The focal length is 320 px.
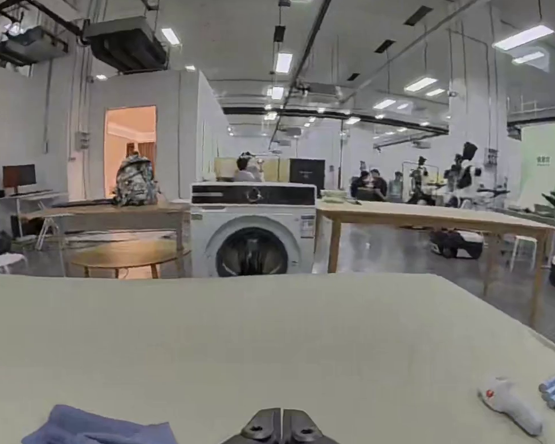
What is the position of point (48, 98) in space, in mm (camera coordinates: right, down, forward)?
(-4390, -2566, 5046)

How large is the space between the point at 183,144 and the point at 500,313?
6306mm

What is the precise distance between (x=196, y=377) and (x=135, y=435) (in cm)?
16.0

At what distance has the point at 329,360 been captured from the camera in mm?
529

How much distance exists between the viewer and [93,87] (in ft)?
19.101

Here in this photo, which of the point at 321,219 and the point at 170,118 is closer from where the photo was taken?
the point at 321,219

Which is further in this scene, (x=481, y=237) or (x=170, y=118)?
(x=170, y=118)

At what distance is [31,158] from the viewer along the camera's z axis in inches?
197.07

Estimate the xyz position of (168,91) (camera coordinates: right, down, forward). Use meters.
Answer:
(-2.173, -2.685, 6.056)

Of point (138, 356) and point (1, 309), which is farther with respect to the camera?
point (1, 309)

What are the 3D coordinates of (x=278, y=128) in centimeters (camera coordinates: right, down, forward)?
(1.9, -240.2, 814.6)

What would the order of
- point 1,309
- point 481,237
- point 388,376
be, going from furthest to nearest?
point 481,237, point 1,309, point 388,376

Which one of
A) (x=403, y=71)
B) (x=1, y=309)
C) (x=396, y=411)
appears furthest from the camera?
(x=403, y=71)

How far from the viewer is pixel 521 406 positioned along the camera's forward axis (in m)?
0.327

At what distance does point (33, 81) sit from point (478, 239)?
8.064 metres

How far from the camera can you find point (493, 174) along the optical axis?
18.686ft

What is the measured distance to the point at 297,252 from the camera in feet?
5.088

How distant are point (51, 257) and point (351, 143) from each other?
7.072 meters

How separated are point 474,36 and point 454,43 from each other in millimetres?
487

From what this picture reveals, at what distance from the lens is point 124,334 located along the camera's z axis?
595 mm

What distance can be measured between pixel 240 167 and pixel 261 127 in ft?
8.111

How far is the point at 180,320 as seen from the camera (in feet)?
2.231

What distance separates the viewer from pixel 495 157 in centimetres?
566.6
